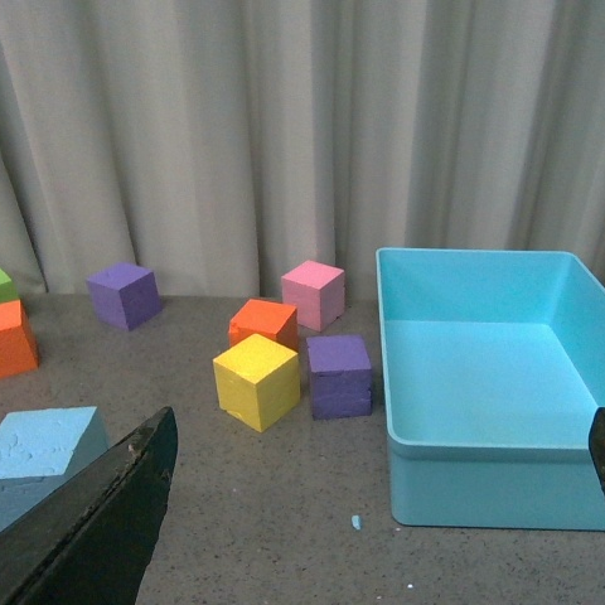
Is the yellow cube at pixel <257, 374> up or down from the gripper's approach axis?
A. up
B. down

B

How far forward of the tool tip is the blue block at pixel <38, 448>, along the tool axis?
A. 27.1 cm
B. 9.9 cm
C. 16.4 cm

C

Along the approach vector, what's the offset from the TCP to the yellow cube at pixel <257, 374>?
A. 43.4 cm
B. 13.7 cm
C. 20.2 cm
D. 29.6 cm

D

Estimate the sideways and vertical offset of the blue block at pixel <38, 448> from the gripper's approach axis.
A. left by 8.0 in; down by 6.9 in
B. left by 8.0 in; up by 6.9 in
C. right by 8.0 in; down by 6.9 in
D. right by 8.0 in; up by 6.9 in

A

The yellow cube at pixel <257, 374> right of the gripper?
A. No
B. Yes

A

